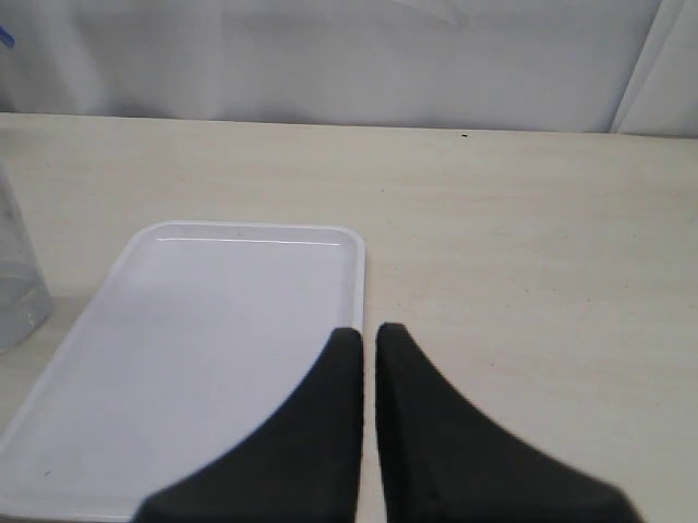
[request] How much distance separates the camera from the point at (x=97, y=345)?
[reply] It's 36.6 centimetres away.
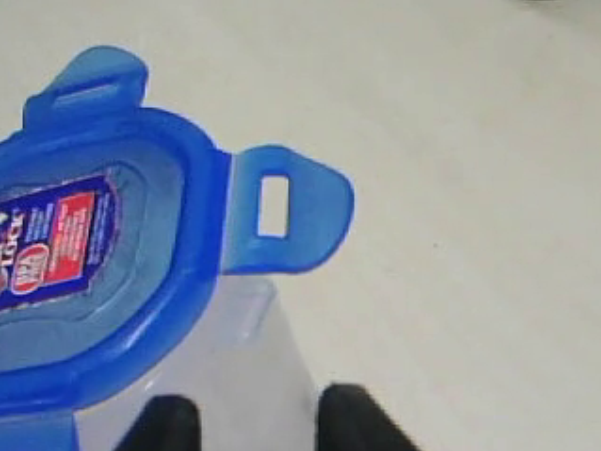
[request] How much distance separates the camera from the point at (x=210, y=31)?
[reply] It's 59.0 centimetres away.
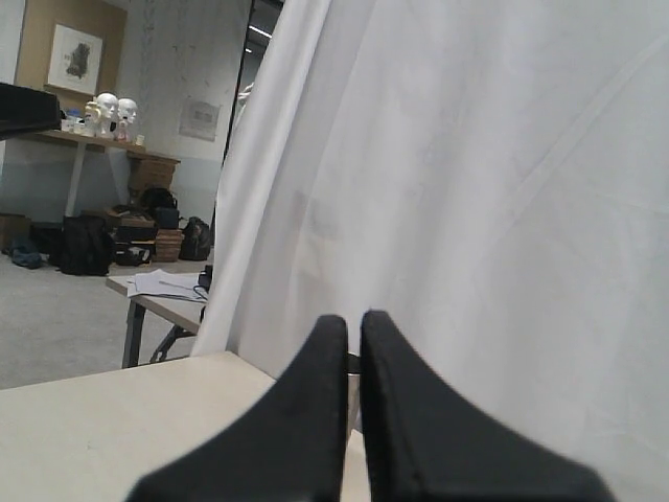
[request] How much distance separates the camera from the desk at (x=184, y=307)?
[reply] It's 128.8 centimetres away.
